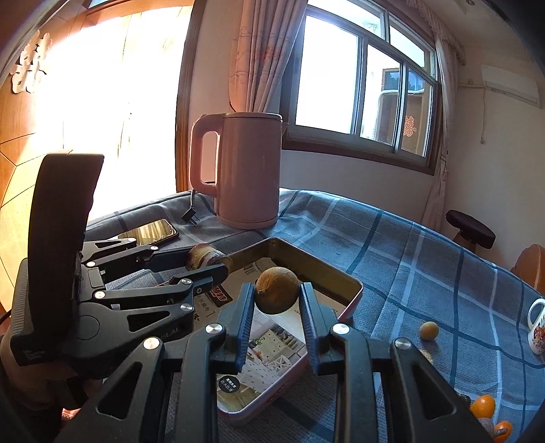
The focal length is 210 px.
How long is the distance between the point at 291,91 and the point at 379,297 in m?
1.139

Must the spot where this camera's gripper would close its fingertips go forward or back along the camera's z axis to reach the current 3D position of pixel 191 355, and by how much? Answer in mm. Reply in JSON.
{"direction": "back", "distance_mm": 68}

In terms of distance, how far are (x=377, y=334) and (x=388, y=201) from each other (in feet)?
5.740

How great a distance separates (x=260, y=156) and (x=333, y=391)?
37.7 centimetres

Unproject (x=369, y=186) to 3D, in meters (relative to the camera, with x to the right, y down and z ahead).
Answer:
(0.747, -0.379, 1.497)

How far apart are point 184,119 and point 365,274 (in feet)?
3.417

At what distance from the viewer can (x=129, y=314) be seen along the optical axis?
0.279 feet

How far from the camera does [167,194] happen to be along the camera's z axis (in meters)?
1.056

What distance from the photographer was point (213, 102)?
87.3 cm

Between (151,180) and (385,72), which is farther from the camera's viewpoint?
(385,72)

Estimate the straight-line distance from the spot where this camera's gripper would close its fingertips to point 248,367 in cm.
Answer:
10.2

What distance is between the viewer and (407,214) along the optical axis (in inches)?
73.24

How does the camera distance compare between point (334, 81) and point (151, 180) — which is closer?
point (151, 180)

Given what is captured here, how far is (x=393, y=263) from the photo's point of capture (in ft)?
1.094

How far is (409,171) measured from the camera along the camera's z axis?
160.1 cm

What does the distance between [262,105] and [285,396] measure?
1055 millimetres

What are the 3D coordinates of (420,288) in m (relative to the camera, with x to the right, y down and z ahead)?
(0.242, 0.089, 0.277)

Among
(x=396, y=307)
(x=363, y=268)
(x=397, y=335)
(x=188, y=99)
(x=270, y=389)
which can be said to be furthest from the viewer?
(x=188, y=99)

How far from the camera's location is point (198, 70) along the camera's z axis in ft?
2.475

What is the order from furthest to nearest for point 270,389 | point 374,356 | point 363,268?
point 363,268 → point 270,389 → point 374,356

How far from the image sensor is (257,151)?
0.366 meters

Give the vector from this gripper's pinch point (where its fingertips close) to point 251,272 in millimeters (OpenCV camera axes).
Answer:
(-33, 16, 162)

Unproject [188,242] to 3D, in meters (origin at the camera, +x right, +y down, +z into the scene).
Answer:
(-0.151, 0.013, 0.345)

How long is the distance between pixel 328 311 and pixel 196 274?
0.327 feet

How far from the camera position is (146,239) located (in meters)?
0.330

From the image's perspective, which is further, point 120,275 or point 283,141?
point 283,141

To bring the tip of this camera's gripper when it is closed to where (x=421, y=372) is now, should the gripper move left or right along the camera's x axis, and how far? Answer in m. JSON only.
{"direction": "right", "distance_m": 0.050}
